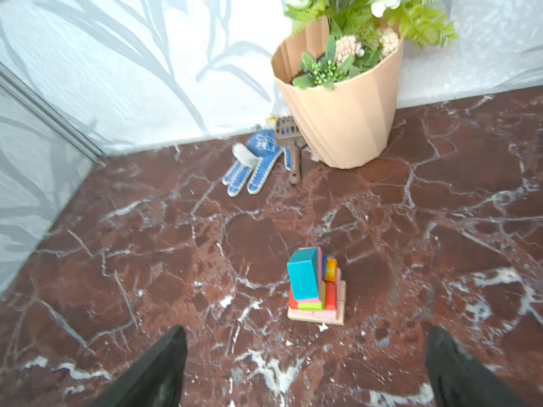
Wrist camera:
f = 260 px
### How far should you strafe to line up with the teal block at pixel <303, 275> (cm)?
0.3 cm right

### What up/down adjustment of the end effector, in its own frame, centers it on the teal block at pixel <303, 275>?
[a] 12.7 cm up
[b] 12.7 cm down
[b] 12.7 cm down

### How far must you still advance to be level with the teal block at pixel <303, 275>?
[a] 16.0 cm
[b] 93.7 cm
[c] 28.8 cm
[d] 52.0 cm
[a] 16.0 cm

